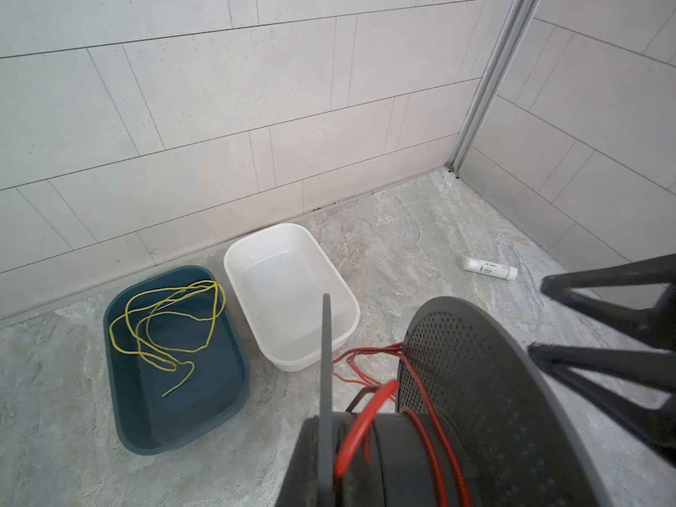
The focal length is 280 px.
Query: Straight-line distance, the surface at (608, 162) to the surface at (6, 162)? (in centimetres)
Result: About 95.4 cm, straight-line.
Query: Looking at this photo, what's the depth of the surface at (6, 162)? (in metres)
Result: It's 0.345 m away.
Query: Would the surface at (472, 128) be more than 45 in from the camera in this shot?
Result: No.
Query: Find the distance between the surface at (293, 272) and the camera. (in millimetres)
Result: I'd estimate 543 mm.
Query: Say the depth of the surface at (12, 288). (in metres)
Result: Maybe 0.441 m.
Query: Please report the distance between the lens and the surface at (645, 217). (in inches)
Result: 21.5 in or so.
